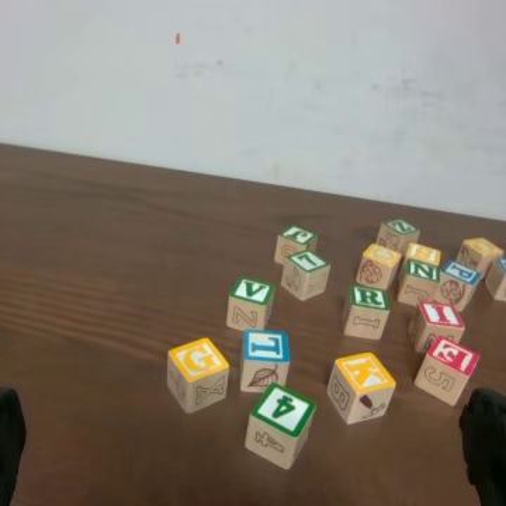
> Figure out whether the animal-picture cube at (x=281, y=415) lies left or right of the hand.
right
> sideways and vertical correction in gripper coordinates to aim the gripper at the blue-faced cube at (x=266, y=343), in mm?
right 18 and down 118
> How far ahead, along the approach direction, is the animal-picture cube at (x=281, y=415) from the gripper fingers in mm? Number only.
122
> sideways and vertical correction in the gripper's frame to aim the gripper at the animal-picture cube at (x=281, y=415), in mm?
right 25 and down 125
